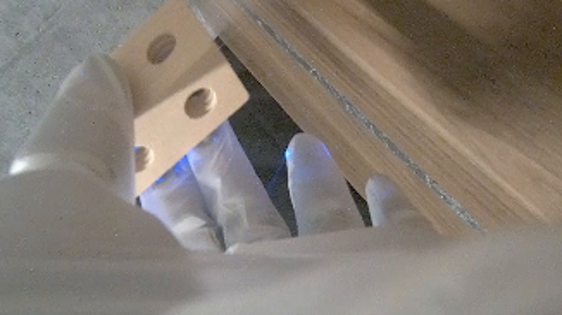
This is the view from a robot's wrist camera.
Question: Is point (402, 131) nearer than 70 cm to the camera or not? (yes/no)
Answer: Yes.

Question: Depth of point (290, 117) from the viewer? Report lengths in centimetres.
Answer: 69 cm.

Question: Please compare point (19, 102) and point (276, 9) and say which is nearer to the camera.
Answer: Point (276, 9).

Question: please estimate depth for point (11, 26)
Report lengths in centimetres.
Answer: 66 cm.

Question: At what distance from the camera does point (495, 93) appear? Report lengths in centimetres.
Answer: 18 cm.

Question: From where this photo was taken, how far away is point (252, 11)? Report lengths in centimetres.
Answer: 45 cm.

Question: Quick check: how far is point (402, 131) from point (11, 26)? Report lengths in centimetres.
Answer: 68 cm.

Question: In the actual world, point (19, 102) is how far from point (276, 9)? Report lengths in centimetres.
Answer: 61 cm.

